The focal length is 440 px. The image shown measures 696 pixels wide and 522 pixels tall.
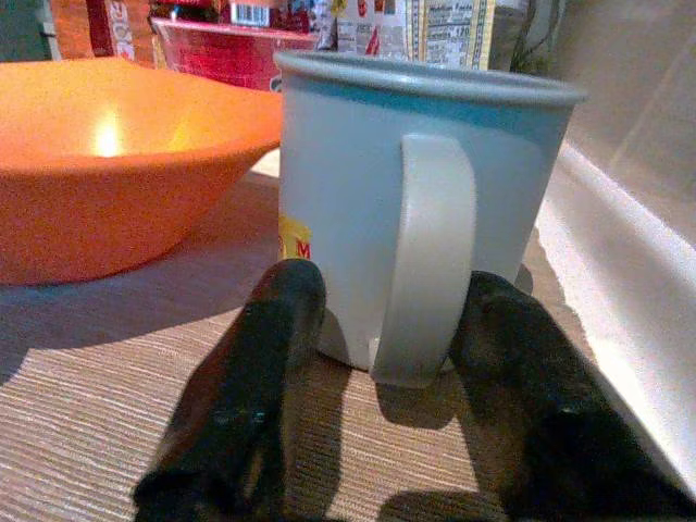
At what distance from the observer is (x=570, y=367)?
0.063 meters

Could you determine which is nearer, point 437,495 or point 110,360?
point 437,495

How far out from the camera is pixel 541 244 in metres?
0.215

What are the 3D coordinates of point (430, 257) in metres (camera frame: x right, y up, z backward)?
(0.014, 0.000, -0.076)

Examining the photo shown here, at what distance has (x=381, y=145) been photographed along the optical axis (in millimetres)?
94

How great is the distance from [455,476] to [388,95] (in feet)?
0.269

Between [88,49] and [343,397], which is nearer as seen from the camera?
[343,397]

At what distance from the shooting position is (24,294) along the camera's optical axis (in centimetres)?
13.6

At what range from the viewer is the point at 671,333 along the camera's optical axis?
12.8cm

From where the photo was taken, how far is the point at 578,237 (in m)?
0.207

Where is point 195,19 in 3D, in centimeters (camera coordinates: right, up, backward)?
(-13.9, 21.3, -39.7)

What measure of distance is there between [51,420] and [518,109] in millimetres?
121

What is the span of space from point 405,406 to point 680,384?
0.073 meters

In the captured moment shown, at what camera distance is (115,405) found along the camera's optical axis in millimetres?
103

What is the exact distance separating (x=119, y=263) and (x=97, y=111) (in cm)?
11.8

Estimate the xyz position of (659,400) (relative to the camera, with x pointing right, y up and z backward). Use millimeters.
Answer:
(82, -38, -116)

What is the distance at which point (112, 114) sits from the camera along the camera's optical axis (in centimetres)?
22.2

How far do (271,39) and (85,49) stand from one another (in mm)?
301

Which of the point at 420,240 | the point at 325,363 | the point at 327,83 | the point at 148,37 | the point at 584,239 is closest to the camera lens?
the point at 420,240

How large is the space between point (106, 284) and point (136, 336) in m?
0.031

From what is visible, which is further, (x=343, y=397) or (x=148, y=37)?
(x=148, y=37)

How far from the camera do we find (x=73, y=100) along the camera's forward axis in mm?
219

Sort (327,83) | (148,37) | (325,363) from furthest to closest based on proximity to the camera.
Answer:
(148,37), (325,363), (327,83)
